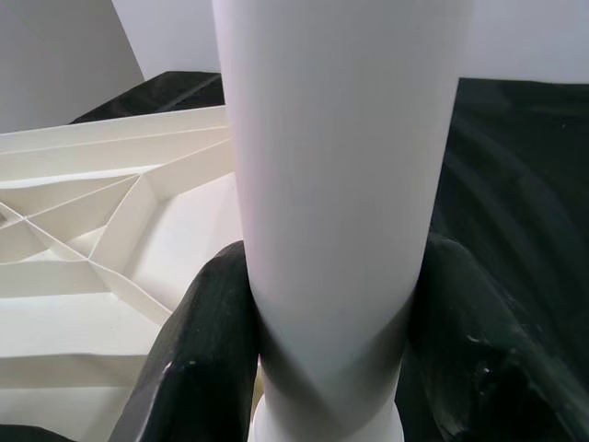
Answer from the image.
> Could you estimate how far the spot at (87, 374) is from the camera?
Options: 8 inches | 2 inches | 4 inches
8 inches
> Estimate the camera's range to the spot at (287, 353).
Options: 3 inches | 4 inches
3 inches
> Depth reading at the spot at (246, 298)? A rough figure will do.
3 inches
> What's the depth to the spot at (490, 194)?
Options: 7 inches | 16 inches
16 inches
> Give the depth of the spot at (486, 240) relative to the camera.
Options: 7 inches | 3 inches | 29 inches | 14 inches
14 inches
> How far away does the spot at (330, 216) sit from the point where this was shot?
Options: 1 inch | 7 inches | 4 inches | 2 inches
2 inches
